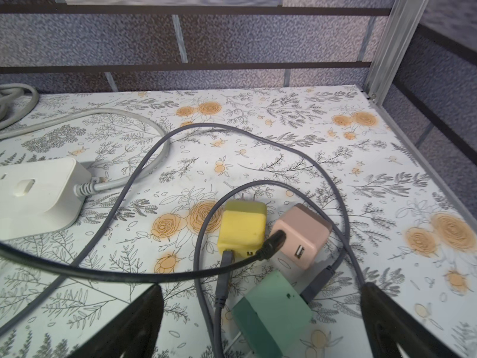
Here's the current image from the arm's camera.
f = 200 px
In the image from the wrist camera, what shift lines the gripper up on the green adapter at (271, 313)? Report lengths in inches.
0.3 inches right; 2.0 inches down

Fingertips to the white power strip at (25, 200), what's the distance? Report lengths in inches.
approx. 9.3 inches

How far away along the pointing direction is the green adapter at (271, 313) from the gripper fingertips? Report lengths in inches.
approx. 0.9 inches

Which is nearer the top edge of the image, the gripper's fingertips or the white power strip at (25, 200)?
the white power strip at (25, 200)

